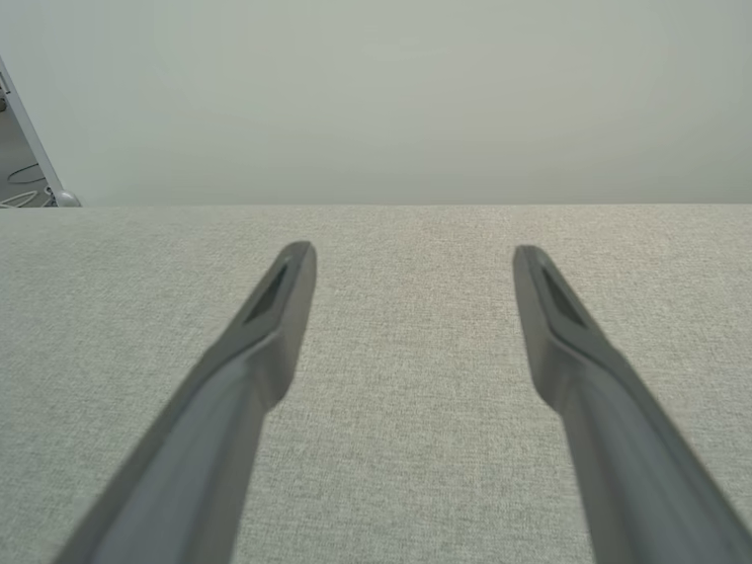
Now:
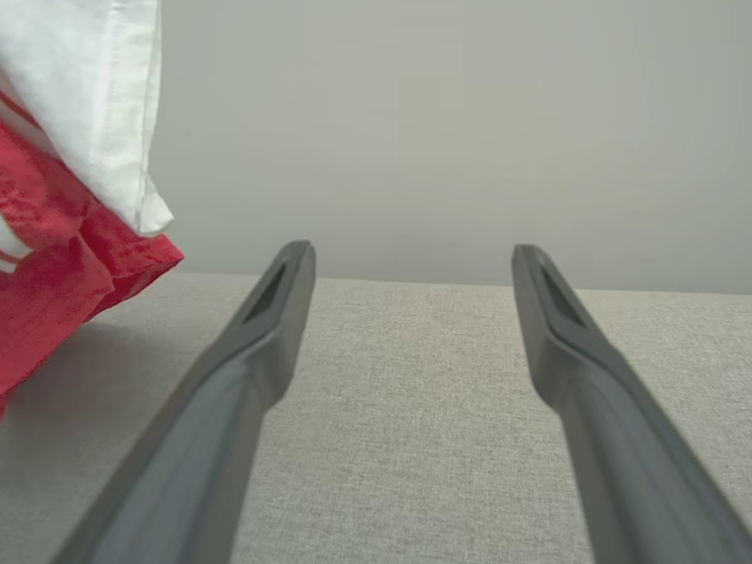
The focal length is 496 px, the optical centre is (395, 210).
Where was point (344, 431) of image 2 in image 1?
[350, 317]
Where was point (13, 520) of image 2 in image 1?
[74, 397]
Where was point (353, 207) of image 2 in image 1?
[345, 142]
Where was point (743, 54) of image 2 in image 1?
out of view
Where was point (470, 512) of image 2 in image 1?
[457, 368]
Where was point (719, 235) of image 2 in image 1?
[685, 155]
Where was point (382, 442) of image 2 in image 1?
[382, 324]
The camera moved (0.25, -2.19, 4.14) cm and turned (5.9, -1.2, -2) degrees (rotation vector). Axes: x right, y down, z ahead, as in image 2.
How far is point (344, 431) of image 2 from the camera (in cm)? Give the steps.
In image 1: (350, 317)
Lens distortion: small
Without the rotation = (350, 317) rotated by (-5.9, 1.2, 2) degrees = (355, 370)
Disparity in y = 370 - 431 = -61 px
Pixels from centre = 370 - 210 = 160 px
Depth = (focal length * move down - pixels from centre * move ahead) / disparity = (496 * (-2.19) - 160 * 4.14) / (-61) = (-1086.24 - 662.4) / (-61) = -1748.64 / (-61) = 28.7 cm
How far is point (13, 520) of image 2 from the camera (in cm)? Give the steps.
In image 1: (74, 397)
Lens distortion: too large to triangulate
Depth: about 23.7 cm
